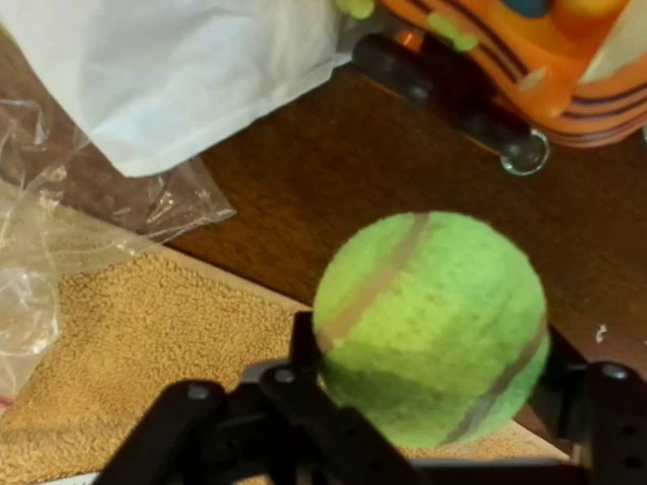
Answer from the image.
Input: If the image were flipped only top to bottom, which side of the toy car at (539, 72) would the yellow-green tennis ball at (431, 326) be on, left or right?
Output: left
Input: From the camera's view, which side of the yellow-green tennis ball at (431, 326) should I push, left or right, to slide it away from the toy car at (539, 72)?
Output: right
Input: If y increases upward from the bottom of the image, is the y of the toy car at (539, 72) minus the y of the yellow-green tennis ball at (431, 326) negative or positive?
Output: positive
